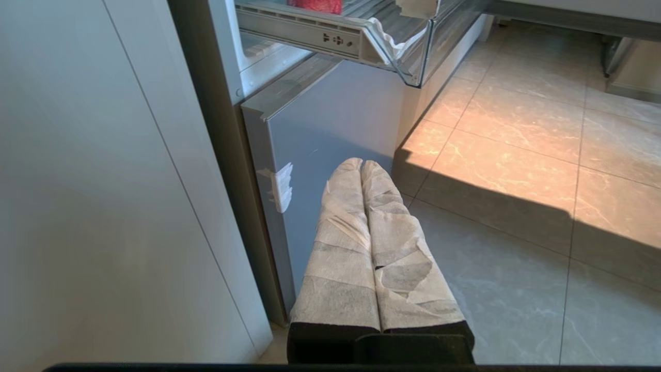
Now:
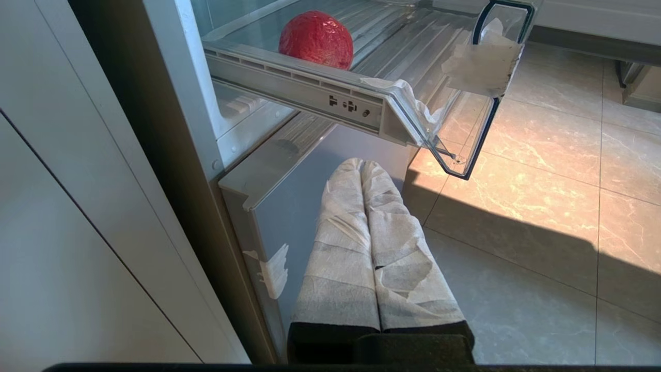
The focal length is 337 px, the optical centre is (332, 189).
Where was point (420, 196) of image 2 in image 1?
[412, 172]
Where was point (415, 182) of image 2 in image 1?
[408, 160]
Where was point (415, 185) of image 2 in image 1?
[408, 162]
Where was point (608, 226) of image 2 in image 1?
[584, 197]
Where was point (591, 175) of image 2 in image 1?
[571, 154]
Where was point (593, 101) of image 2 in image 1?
[577, 89]
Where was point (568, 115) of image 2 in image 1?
[553, 102]
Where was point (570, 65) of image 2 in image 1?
[558, 58]
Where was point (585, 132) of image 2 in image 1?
[568, 117]
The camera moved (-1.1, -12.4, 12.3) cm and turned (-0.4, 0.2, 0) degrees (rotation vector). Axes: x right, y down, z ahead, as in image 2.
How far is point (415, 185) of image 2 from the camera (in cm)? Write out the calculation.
Match in image 1: (408, 162)
Lens distortion: small
Corrected for the turn = (408, 162) rotated by (0.4, -0.2, 0) degrees = (407, 160)
Disparity in y = 160 − 185 = -25 px
Pixels from centre = 160 − 189 = -29 px
Depth = (focal length × move down − pixels from centre × move ahead) / disparity = (337 × (-12.4) − (-29) × 12.3) / (-25) = (-4178.8 − (-356.7)) / (-25) = -3822.1 / (-25) = 152.9 cm
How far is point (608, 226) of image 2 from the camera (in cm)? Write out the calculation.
Match in image 1: (584, 197)
Lens distortion: small
Corrected for the turn = (584, 197) rotated by (0.4, -0.2, 0) degrees = (582, 195)
Disparity in y = 195 − 226 = -31 px
Pixels from centre = 195 − 189 = 6 px
Depth = (focal length × move down − pixels from centre × move ahead) / disparity = (337 × (-12.4) − 6 × 12.3) / (-31) = (-4178.8 − 73.8) / (-31) = -4252.6 / (-31) = 137.2 cm
